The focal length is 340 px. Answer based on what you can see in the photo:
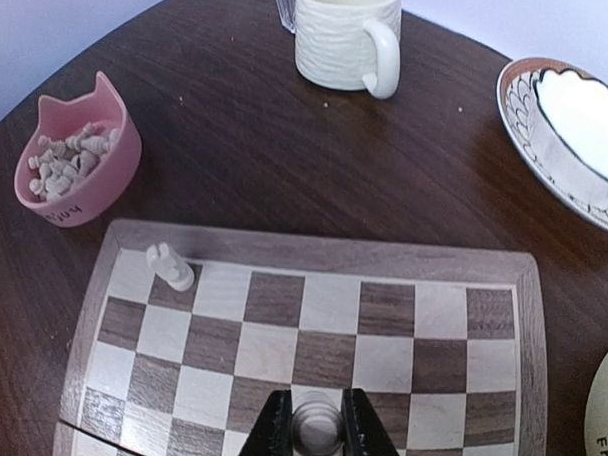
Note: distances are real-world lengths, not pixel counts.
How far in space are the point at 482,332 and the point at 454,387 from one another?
34 millimetres

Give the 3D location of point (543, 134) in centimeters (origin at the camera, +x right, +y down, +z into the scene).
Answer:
(17.9, -7.0, 20.3)

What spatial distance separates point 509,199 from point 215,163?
0.764 ft

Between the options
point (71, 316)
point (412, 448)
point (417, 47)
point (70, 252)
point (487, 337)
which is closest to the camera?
point (412, 448)

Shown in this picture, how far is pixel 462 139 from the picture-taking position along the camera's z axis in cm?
25.7

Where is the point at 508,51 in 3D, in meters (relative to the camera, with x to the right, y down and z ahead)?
(0.247, -0.214, 0.320)

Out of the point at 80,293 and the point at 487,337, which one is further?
the point at 80,293

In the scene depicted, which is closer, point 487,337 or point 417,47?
point 487,337

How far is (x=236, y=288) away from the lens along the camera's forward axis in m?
0.19

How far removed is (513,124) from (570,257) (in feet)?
0.38

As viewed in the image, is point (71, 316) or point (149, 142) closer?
point (71, 316)

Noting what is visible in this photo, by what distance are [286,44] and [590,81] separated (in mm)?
318

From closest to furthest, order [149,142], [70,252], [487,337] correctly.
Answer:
1. [487,337]
2. [70,252]
3. [149,142]

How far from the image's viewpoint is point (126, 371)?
6.53 inches

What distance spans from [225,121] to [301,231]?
0.423 ft

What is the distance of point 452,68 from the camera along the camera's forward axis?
30.4cm

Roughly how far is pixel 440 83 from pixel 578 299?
23.0cm

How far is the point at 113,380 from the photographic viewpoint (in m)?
0.16

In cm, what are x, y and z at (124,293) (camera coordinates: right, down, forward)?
(-11.2, 4.1, 18.9)

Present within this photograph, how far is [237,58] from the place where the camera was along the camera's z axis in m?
0.33

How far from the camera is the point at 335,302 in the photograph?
179 millimetres

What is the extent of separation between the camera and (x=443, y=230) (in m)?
0.22

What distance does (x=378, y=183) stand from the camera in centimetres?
24.2
